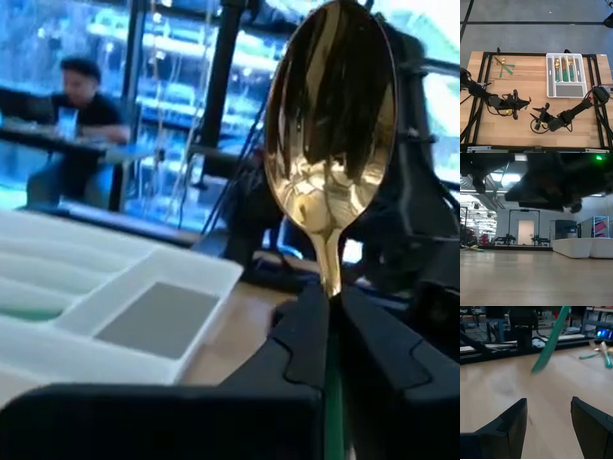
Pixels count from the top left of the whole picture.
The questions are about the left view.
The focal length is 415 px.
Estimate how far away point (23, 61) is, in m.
3.074
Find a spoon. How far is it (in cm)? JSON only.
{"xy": [328, 132], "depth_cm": 11.2}
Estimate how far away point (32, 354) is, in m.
0.330
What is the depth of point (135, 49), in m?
2.999
